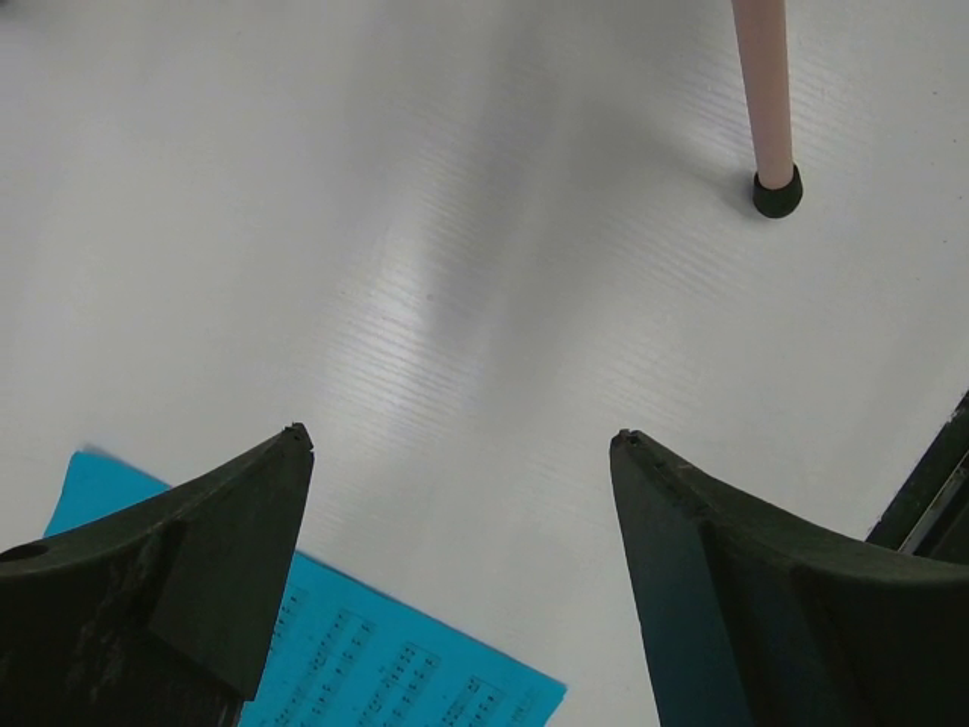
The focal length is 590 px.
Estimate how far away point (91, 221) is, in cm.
28.3
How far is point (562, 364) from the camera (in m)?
0.293
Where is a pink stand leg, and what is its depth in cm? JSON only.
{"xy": [762, 53], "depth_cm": 17.6}
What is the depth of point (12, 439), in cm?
31.2
